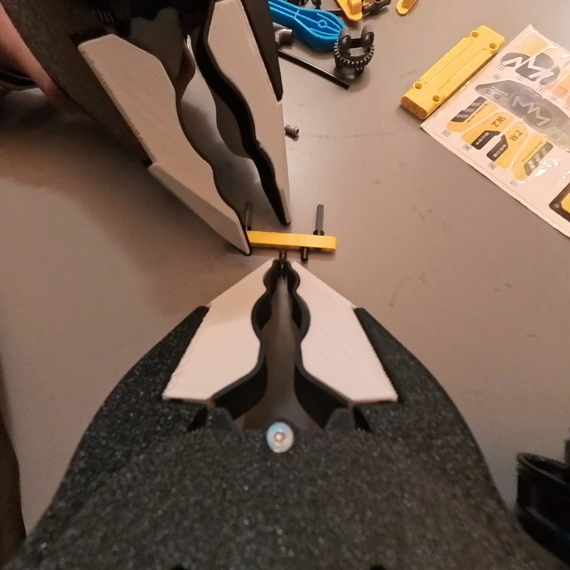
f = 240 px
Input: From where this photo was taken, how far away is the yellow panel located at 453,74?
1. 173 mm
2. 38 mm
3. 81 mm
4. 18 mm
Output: 1
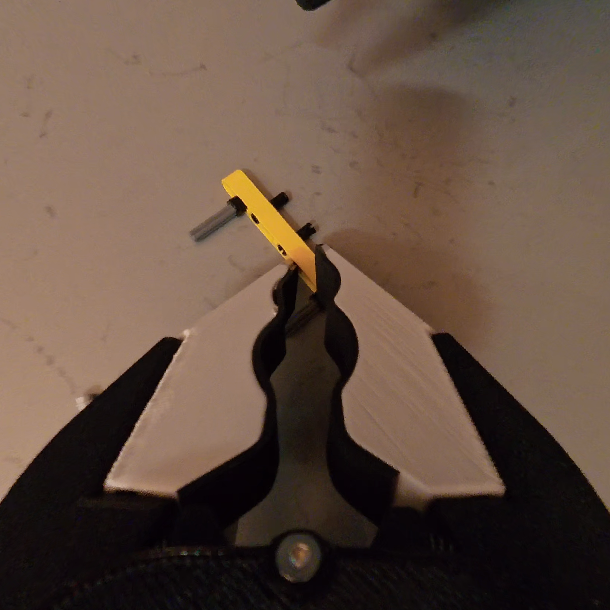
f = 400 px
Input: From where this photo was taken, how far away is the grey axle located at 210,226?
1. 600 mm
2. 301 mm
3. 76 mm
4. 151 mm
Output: 4
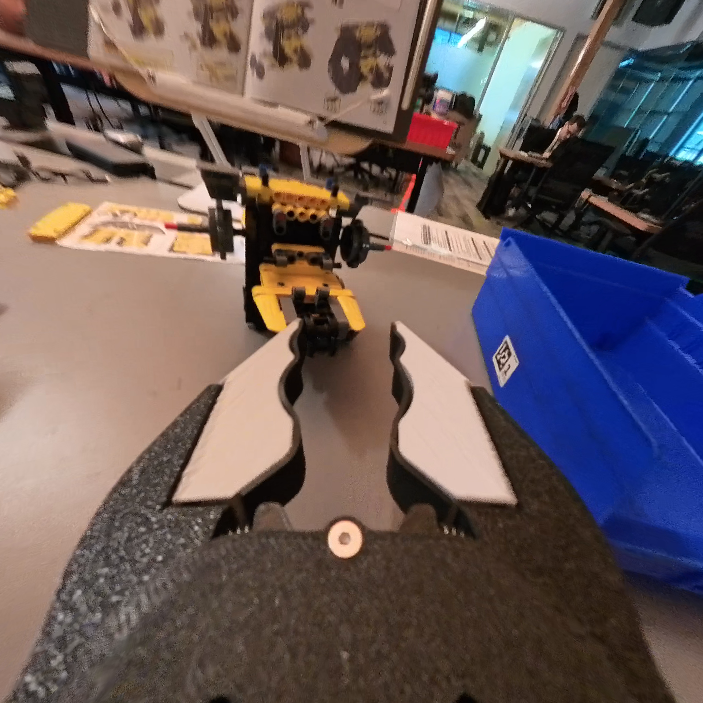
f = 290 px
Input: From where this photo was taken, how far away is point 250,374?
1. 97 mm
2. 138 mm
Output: 1
